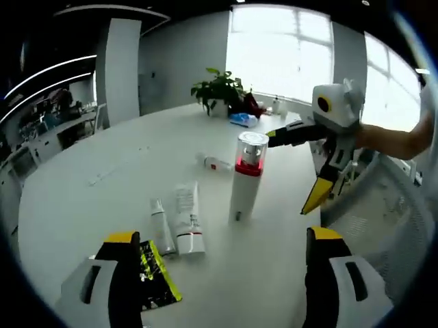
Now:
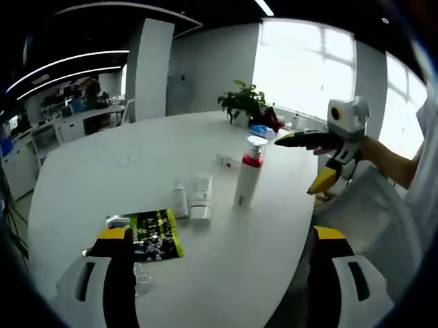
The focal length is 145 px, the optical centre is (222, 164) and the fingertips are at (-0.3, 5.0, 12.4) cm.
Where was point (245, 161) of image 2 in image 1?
[239, 169]
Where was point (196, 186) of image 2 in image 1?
[179, 204]
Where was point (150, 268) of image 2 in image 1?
[146, 317]
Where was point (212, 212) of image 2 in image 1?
[204, 236]
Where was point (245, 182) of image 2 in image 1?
[242, 194]
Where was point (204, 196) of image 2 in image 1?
[190, 217]
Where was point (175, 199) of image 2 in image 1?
[155, 228]
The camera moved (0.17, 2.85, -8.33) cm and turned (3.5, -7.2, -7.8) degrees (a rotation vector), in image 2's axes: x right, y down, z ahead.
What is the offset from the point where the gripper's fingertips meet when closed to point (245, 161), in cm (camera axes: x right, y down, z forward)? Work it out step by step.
Match in image 1: (239, 169)
Lens distortion: small
Without the rotation = (239, 169) rotated by (-3.5, 7.2, 7.8) degrees = (256, 182)
Parallax in y = 182 − 161 = 21 px
Pixels from centre = 182 − 164 = 18 px
Depth = (focal length × move down − pixels from centre × move ahead) ÷ parallax = (145 × 2.85 − 18 × (-8.33)) ÷ 21 = (413.25 − (-149.94)) ÷ 21 = 563.19 ÷ 21 = 26.8 cm
Right of the camera = (x − centre x) × depth ÷ focal length = (245 − 222) × 26.8 ÷ 145 = 4.3 cm
Down from the camera = (y − centre y) × depth ÷ focal length = (161 − 164) × 26.8 ÷ 145 = -0.6 cm
Offset = (right, down, depth) − fingertips = (4.3, -0.6, 26.8) − (-0.3, 5.0, 12.4) = (4.6, -5.6, 14.4) cm
Is that point where the fingertips would close? no
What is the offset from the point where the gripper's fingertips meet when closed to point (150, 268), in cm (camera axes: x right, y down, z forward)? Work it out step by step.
Match in image 1: (146, 317)
Lens distortion: too large to triangulate
Depth ≈ 17.2 cm
Right of the camera ≈ -11.9 cm
Down from the camera ≈ 17.3 cm
Offset = (right, down, depth) − fingertips = (-11.9, 17.3, 17.2) − (-0.3, 5.0, 12.4) = (-11.6, 12.3, 4.8) cm
Is that point where the fingertips would close? no
